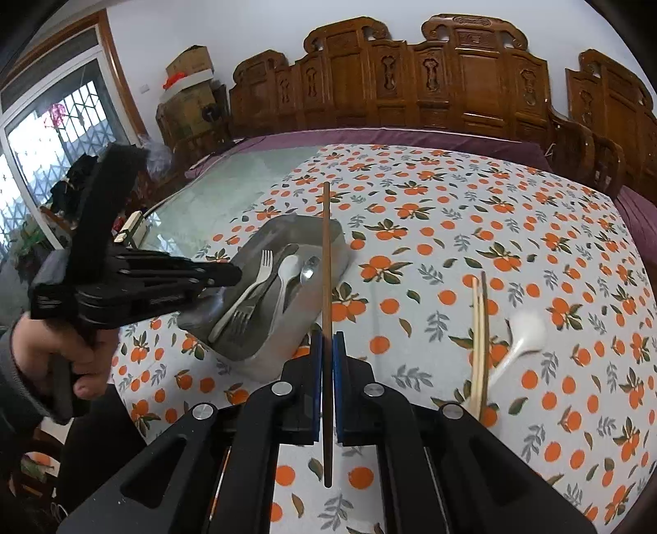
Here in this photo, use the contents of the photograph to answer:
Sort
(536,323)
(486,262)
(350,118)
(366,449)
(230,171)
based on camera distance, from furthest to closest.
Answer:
1. (350,118)
2. (230,171)
3. (486,262)
4. (536,323)
5. (366,449)

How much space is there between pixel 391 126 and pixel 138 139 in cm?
202.0

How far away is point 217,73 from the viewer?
146.6cm

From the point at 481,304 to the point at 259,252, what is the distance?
0.294 m

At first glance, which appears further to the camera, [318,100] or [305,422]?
[318,100]

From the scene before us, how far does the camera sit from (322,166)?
0.586 meters

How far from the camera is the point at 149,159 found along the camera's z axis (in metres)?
1.411

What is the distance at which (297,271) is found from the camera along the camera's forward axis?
32.1cm

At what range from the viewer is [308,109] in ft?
4.274

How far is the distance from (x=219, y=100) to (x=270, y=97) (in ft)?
2.092

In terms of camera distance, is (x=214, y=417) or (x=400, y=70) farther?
(x=400, y=70)

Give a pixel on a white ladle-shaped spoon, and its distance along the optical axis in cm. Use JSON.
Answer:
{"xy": [522, 333], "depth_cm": 18.9}

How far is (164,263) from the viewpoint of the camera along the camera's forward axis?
0.189 m

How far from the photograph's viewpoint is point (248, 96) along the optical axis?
146.2 centimetres

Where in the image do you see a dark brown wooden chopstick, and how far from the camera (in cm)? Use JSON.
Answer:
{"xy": [326, 263], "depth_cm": 15.6}

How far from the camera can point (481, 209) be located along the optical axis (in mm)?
353

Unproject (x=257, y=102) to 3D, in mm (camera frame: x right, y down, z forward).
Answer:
(-504, -1266, 1459)

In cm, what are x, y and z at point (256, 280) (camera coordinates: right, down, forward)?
(-10.1, 0.4, 35.2)

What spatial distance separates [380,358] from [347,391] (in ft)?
0.545
